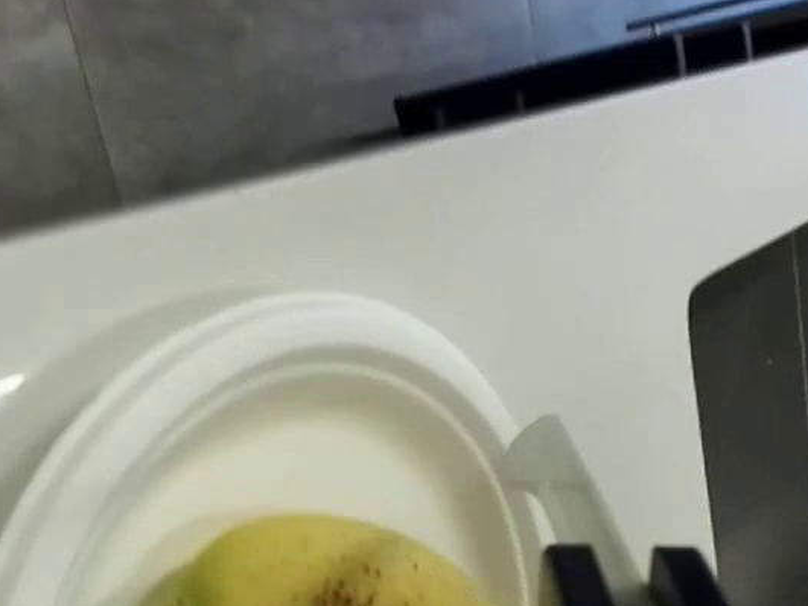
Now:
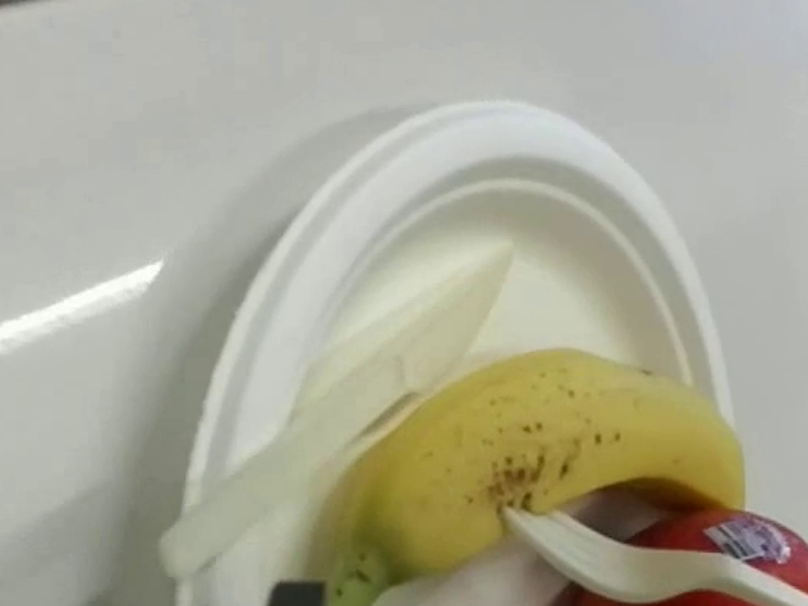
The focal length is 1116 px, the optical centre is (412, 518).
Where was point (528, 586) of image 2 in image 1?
out of view
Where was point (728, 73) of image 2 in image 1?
[556, 287]
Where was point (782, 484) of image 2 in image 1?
out of view
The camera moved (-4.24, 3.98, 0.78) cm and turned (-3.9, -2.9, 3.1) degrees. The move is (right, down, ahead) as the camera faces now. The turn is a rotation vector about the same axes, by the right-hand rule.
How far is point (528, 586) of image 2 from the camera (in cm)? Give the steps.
In image 1: out of view, so can't triangulate
Estimated depth ≈ 32.0 cm
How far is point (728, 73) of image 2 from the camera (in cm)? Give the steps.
In image 1: (556, 287)
Lens distortion: small
With the camera's turn undone = (556, 287) rotated by (3.9, 2.9, -3.1) degrees = (602, 195)
Shift in x = 602 − 728 = -126 px
Pixels from centre = 602 − 412 = 190 px
Depth = (focal length × move right − pixels from centre × move ahead) ÷ shift = (1116 × (-4.24) − 190 × 0.78) ÷ (-126) = (-4731.84 − 148.2) ÷ (-126) = -4880.04 ÷ (-126) = 38.7 cm
